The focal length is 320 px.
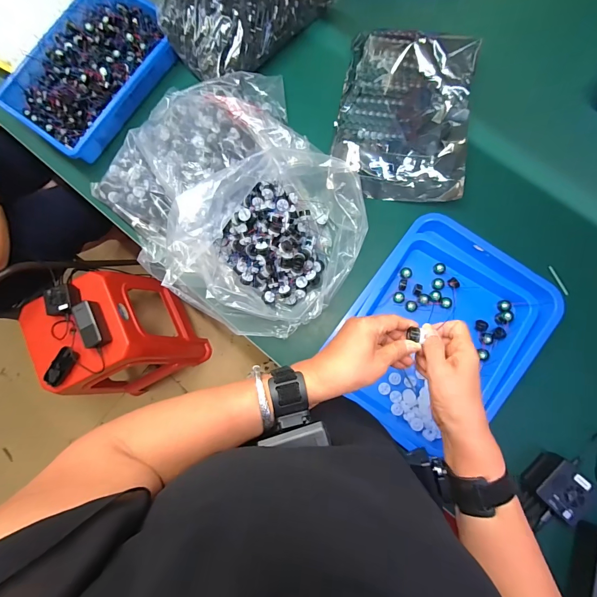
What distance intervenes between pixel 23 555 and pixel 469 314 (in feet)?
2.129

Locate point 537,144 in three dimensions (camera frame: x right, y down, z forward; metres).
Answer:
(0.552, -0.355, 0.737)

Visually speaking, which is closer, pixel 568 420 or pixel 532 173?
pixel 568 420

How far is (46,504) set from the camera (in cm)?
21.0

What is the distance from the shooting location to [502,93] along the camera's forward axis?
29.30 inches

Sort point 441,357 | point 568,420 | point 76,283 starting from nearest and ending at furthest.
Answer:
point 441,357 → point 568,420 → point 76,283

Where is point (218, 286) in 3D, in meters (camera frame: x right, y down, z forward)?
(-0.141, -0.022, 0.564)

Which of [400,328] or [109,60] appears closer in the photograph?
[400,328]

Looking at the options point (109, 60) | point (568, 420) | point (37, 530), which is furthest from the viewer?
point (109, 60)

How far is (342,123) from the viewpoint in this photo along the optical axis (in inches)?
25.69

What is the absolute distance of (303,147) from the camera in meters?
0.587

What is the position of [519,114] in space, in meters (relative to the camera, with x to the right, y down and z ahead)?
(0.513, -0.426, 0.741)

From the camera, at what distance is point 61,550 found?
0.559ft

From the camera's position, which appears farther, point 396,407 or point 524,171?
point 524,171

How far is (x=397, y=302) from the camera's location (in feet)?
1.959

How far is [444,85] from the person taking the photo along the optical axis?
0.618m

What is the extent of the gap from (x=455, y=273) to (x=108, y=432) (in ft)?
1.891

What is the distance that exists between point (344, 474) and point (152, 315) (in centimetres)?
137.1

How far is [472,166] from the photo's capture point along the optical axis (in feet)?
2.193

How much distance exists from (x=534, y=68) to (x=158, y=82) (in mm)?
823

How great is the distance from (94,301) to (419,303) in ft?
2.912

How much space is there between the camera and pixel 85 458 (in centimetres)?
25.2

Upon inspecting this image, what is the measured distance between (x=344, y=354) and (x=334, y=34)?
2.533ft
